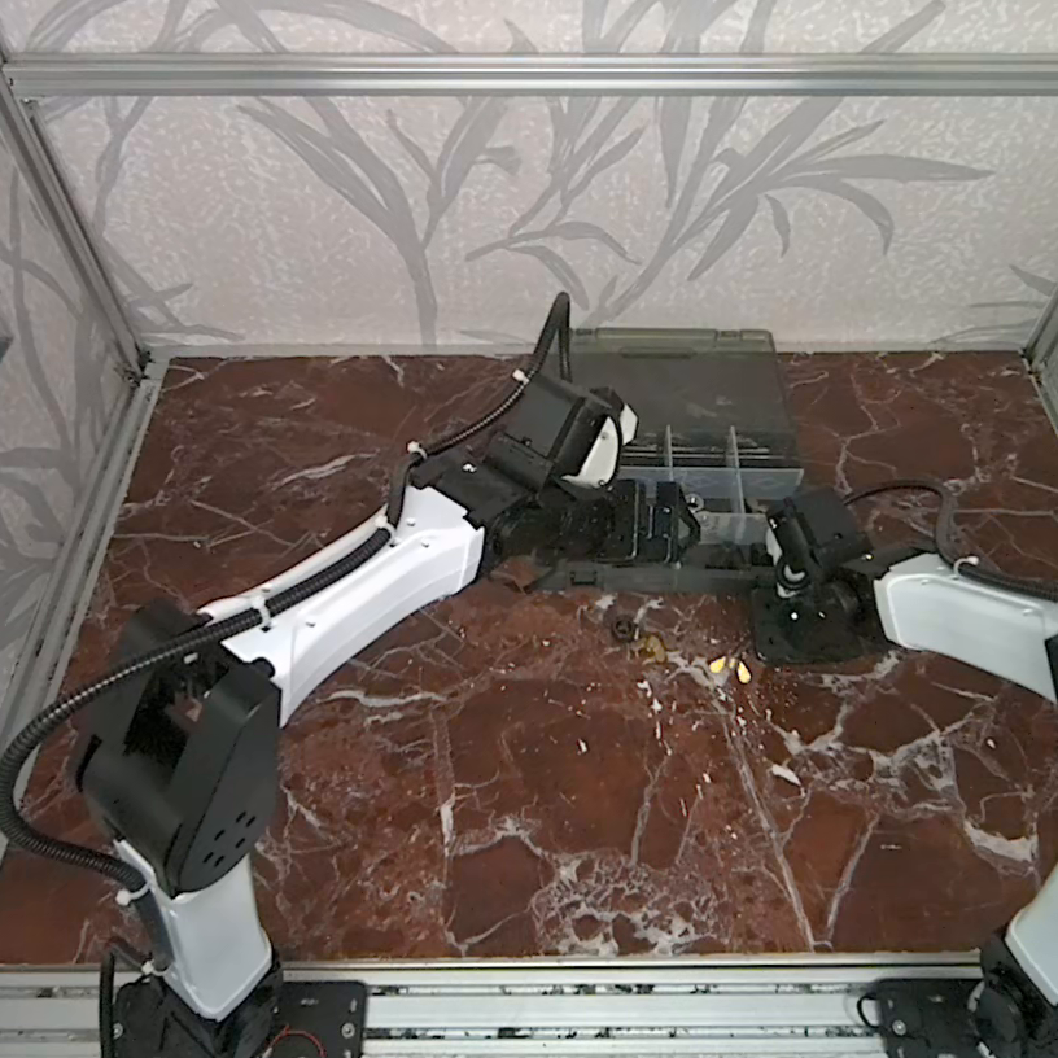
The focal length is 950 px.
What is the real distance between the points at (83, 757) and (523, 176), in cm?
78.2
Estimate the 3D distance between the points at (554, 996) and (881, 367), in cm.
83.1
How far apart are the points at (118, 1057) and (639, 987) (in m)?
0.405
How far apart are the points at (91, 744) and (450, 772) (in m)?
0.452
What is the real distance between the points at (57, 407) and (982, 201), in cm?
111.0
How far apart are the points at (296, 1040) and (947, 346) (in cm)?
107.4
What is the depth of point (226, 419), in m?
1.173
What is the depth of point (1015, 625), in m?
0.570
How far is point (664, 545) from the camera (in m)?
0.756
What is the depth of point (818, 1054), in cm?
74.7
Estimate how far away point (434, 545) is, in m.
0.582
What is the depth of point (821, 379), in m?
1.218
